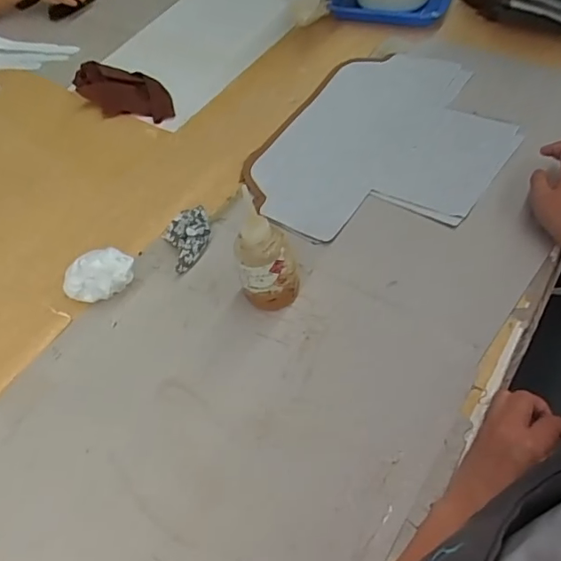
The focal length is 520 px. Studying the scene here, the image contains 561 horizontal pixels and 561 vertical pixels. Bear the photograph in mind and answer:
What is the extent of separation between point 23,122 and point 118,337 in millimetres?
469

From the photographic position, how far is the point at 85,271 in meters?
0.598

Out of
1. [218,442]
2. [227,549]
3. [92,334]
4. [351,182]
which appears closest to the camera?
[227,549]

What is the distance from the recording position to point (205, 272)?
0.641m

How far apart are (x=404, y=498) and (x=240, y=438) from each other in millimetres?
165

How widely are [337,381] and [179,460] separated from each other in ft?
0.581

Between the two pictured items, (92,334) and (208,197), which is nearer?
(92,334)

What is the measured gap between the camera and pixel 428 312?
562 millimetres

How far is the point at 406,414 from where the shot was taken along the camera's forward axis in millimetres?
503

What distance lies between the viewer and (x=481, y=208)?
620mm

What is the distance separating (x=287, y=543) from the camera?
0.451 m

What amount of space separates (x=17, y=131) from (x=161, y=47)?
0.287m

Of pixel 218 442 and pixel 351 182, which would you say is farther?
pixel 351 182

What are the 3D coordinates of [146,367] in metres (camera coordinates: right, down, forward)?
(-0.148, 0.096, 0.572)

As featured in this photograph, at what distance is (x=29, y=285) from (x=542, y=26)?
0.832 metres

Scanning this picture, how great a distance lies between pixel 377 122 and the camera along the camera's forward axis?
0.732m

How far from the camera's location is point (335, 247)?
63.0 cm

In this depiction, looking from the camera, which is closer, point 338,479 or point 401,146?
point 338,479

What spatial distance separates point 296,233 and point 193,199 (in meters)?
0.163

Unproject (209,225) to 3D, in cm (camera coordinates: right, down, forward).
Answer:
(-9.2, -7.2, 67.0)

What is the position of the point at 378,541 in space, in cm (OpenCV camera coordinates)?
(8.3, 22.0, 43.6)

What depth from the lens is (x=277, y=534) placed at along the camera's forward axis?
457 mm

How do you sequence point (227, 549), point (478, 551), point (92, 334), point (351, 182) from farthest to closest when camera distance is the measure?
point (351, 182) > point (92, 334) > point (227, 549) > point (478, 551)
